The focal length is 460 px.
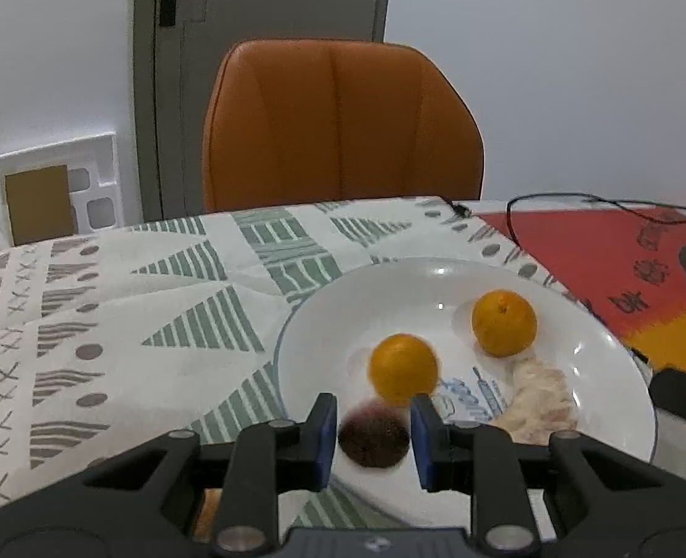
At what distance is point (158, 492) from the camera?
0.069m

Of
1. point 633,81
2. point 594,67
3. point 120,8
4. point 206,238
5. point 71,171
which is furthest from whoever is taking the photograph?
point 71,171

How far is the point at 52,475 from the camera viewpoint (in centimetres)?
17.8

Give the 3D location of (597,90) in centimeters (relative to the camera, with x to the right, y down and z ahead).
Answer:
(52.4, -40.3, 79.5)

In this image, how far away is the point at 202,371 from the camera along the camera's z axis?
254mm

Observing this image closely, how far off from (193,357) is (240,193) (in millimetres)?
365

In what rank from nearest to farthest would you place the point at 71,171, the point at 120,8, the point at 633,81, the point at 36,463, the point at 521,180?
the point at 36,463 → the point at 633,81 → the point at 521,180 → the point at 120,8 → the point at 71,171

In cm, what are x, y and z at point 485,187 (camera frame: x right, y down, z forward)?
(38.6, -25.3, 119.2)

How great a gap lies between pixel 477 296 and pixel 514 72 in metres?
0.944

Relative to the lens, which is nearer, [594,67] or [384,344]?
[384,344]

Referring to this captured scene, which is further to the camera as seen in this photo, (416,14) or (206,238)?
(416,14)

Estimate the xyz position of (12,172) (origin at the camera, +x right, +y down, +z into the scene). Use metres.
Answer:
(-1.127, -0.368, 1.228)

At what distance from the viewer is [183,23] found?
49.95 inches

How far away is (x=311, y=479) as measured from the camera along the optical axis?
0.310ft

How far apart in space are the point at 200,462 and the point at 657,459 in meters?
0.258

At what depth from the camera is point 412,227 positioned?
1.425ft

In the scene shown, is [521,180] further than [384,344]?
Yes

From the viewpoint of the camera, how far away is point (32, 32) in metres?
1.066

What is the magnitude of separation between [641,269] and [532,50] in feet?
2.464

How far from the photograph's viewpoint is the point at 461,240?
41.2cm

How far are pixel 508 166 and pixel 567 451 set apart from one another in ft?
3.733

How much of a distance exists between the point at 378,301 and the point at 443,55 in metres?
1.224

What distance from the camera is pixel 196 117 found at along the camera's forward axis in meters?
1.459
